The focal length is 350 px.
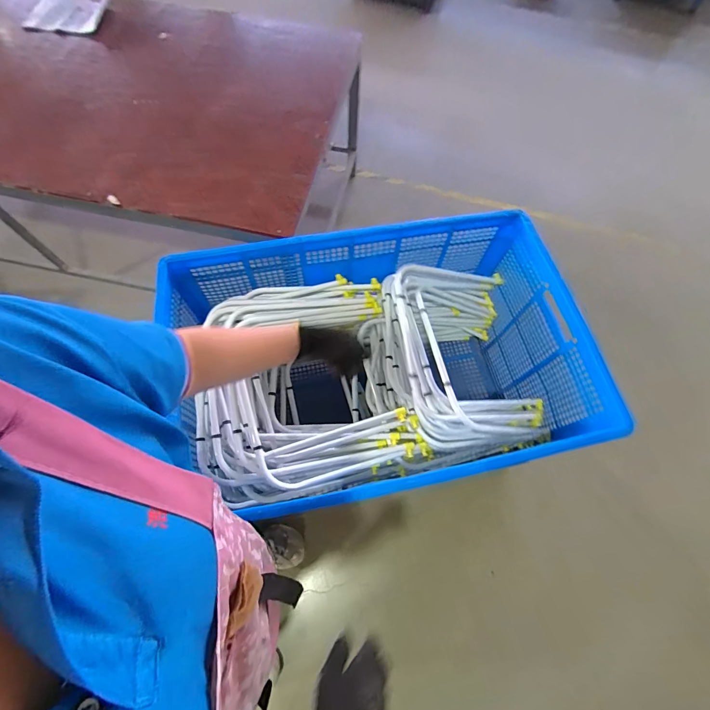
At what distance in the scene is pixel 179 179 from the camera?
1.071 m

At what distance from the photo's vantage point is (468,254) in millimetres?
1161

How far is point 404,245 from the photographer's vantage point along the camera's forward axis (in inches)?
42.23

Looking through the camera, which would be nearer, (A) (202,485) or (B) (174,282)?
(A) (202,485)

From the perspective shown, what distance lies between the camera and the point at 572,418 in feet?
3.225

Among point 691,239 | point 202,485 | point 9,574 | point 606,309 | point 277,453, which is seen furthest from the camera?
point 606,309

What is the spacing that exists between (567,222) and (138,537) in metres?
2.301

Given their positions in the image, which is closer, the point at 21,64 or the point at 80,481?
the point at 80,481

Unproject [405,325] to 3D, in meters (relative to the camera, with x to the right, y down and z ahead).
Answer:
(0.143, -0.084, 0.999)

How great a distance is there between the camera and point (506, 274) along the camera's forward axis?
1.162 metres

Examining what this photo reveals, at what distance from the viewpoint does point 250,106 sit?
114.2 centimetres

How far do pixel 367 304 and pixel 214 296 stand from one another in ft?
1.595

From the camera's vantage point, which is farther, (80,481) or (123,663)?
(80,481)

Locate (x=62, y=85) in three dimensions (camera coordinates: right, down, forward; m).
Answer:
(-0.974, -0.899, 1.175)

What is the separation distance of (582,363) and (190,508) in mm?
988

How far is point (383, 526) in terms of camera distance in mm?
1323

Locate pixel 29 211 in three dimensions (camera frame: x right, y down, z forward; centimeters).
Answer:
(-168.6, -74.1, 182.4)

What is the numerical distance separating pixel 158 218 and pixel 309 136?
0.544 meters

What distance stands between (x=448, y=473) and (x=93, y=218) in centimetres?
214.6

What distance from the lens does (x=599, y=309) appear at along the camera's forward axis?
74.07 inches

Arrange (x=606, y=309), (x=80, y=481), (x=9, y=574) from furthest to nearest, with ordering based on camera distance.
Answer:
(x=606, y=309) → (x=80, y=481) → (x=9, y=574)

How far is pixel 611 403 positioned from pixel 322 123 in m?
1.208

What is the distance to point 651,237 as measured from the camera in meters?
1.679
